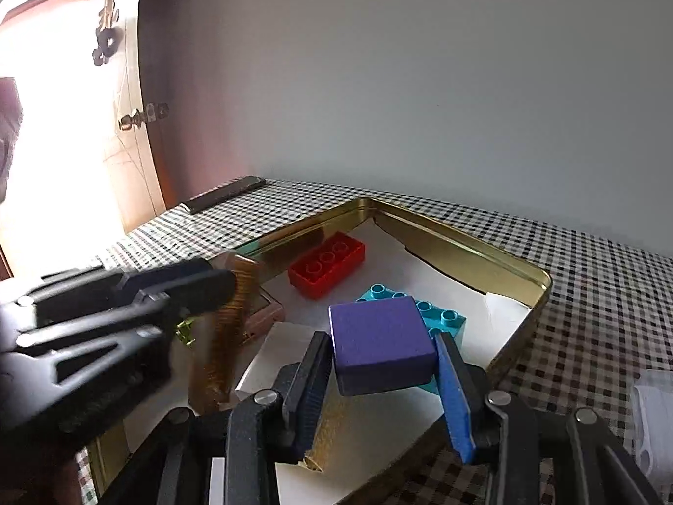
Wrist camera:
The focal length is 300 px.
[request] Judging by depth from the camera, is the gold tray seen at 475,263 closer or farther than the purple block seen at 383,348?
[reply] Farther.
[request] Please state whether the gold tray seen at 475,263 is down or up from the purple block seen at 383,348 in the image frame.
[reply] Up.
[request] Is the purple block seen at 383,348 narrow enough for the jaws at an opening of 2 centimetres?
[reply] No.
